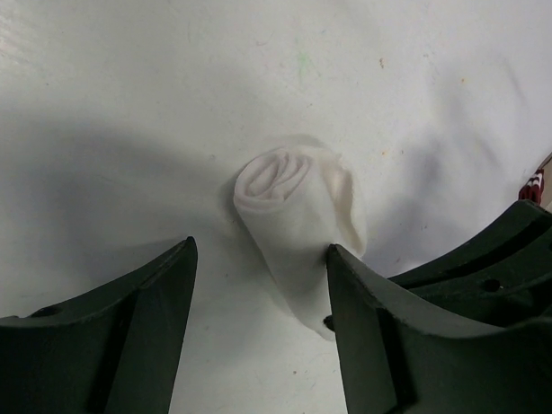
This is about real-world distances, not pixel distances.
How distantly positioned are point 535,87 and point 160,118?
0.417 meters

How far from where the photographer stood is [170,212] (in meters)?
0.149

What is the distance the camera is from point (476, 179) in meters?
0.337

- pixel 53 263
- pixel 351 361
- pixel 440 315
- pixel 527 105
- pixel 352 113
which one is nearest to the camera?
pixel 440 315

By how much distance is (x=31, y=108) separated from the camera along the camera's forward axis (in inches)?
4.36

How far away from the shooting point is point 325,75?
0.608 feet

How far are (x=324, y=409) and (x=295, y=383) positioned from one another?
52 mm

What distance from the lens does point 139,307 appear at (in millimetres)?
88

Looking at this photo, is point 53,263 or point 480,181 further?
point 480,181

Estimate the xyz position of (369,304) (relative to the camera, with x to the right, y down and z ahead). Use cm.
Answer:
(2.2, 2.4, 8.5)

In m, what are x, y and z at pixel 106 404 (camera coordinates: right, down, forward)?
(-0.037, 0.043, 0.075)

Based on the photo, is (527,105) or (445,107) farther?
(527,105)

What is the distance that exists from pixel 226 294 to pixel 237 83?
0.333ft

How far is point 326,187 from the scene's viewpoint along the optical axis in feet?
0.567

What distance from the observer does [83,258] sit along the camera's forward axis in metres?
0.131

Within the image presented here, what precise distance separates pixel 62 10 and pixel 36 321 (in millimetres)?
98

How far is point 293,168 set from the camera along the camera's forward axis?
16.2 cm

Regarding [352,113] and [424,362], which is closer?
[424,362]

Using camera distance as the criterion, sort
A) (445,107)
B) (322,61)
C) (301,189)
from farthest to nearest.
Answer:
(445,107) → (322,61) → (301,189)

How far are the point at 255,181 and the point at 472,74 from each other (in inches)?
9.11

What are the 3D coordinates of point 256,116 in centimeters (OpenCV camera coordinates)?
(-0.9, -4.2, 16.4)

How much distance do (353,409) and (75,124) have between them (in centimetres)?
12.7

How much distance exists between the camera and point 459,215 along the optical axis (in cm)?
33.1
